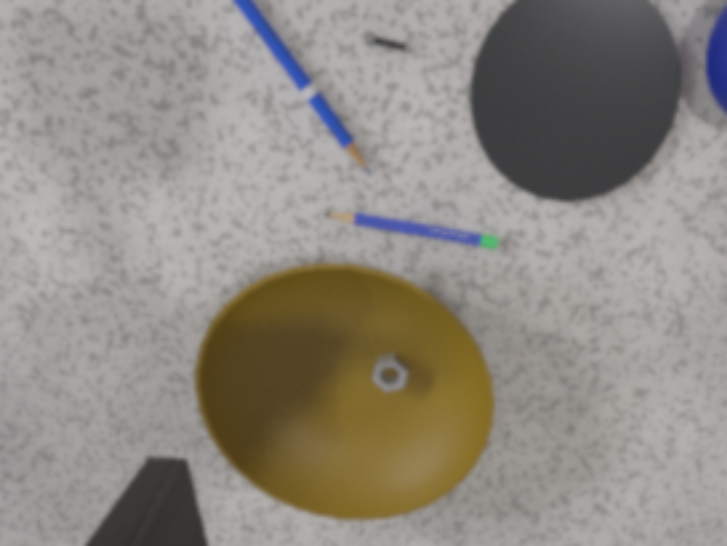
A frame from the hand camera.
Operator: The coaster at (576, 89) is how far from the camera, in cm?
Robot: 37.7
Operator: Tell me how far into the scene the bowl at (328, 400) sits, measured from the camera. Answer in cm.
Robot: 46.4
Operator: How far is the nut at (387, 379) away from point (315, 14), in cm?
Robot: 19.8
